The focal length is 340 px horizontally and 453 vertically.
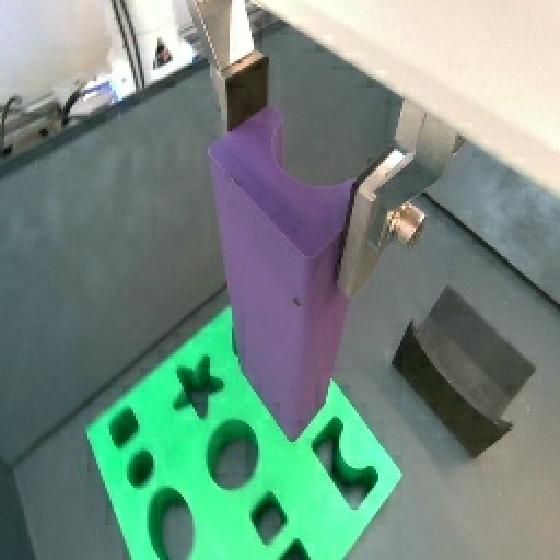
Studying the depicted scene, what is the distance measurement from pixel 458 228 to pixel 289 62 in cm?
32.7

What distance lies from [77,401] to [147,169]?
0.750 ft

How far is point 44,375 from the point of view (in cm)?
39.0

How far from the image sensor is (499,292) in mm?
486

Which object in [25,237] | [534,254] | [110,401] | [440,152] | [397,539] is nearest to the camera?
[440,152]

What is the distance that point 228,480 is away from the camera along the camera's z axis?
14.63 inches

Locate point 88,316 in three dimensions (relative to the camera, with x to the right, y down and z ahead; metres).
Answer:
(-0.222, 0.030, 0.408)

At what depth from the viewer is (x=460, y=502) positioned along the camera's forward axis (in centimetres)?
36.5

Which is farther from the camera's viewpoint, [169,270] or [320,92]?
[320,92]

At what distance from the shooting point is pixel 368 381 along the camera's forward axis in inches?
16.84

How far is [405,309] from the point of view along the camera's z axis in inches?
18.71

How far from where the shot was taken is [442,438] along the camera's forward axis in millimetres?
395

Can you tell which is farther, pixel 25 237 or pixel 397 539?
pixel 25 237

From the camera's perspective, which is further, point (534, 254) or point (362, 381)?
point (534, 254)

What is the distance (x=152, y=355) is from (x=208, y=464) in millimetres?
149

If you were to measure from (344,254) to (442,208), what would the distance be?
500 mm

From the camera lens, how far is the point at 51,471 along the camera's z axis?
38.1 cm

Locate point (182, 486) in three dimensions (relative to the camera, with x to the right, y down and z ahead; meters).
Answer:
(-0.087, 0.148, 0.328)

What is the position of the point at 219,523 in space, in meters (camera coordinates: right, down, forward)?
(-0.049, 0.167, 0.313)

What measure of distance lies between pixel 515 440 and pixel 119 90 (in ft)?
2.26

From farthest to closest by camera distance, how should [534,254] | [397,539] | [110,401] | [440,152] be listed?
1. [534,254]
2. [110,401]
3. [397,539]
4. [440,152]

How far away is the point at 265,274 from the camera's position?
0.520 ft

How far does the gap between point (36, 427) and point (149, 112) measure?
1.020 ft
